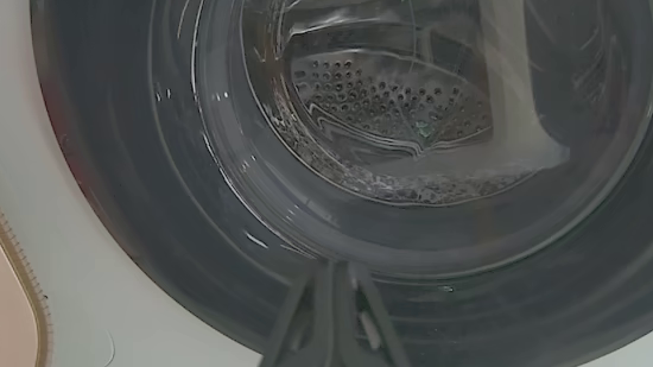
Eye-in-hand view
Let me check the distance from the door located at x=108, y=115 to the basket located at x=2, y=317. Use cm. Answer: around 18.4 cm
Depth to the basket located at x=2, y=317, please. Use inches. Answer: around 16.2 in
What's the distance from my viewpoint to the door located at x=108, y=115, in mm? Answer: around 349 mm
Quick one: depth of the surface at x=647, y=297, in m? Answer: around 0.355 m
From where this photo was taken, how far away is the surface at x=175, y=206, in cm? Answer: around 38.7 cm
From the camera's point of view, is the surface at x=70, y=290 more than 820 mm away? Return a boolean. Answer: false
